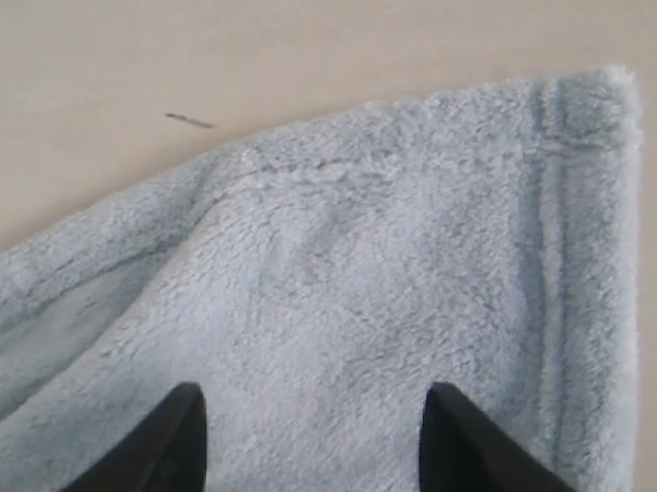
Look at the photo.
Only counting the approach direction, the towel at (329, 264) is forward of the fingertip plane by 0.066 metres.
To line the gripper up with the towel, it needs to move 0.005 metres to the right.
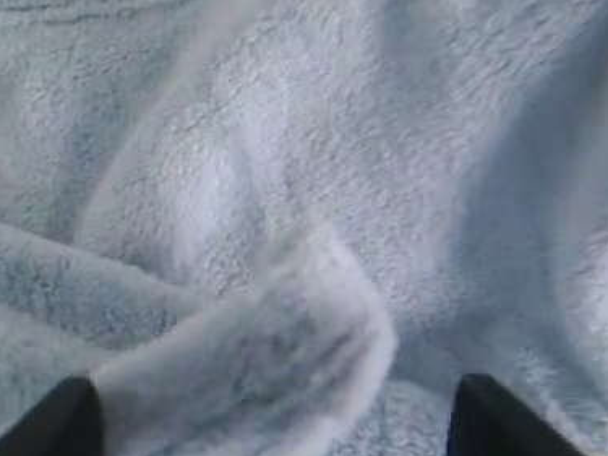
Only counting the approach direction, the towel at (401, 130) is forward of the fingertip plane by 0.099 metres.
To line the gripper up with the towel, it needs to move 0.033 metres to the right.
